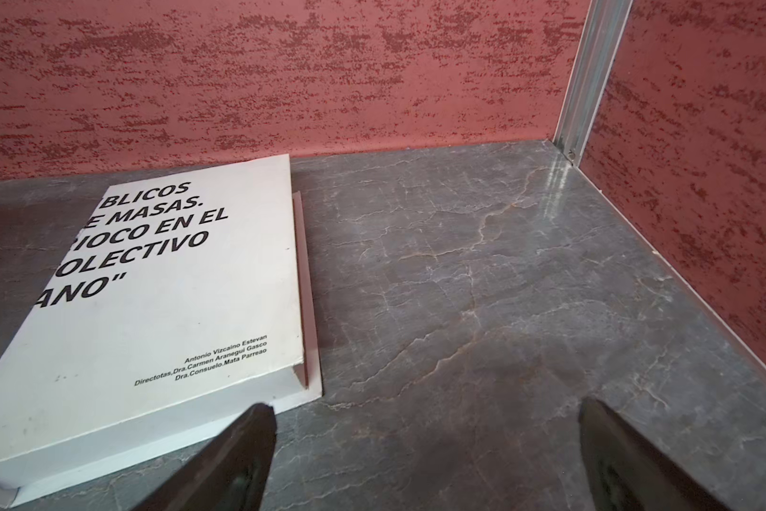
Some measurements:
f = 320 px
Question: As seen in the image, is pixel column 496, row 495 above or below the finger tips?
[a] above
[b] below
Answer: [b]

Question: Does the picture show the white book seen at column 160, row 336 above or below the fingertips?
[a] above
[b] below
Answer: [a]

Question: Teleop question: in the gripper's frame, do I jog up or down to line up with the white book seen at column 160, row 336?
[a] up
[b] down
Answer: [b]

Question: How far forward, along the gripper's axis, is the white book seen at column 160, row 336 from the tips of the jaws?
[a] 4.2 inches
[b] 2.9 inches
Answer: [b]

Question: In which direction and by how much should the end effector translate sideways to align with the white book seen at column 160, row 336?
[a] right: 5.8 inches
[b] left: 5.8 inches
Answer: [b]

